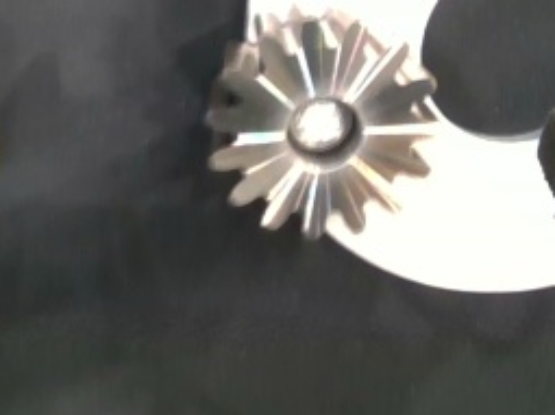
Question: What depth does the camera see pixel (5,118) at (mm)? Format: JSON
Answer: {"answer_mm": 190}

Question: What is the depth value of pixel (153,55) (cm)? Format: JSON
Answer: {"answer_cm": 18.5}

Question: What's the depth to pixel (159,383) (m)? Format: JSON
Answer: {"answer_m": 0.225}

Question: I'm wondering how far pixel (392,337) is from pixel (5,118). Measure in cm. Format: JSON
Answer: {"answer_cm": 13.2}

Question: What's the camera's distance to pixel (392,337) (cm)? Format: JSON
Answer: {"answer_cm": 22.2}

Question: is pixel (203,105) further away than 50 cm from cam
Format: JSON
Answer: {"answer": false}

